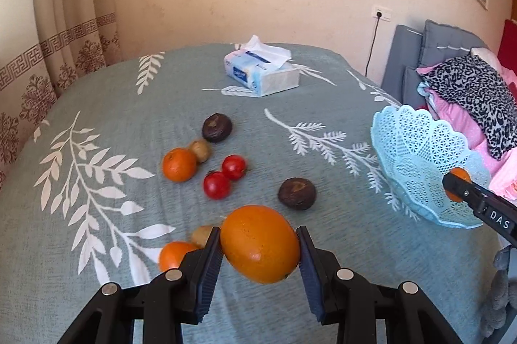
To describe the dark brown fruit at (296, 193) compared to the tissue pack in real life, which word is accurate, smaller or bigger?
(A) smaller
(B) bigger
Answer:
(A)
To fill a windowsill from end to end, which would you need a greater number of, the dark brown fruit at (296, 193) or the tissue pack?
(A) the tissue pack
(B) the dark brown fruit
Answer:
(B)
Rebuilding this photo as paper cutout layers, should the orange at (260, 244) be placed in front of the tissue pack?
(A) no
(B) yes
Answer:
(B)
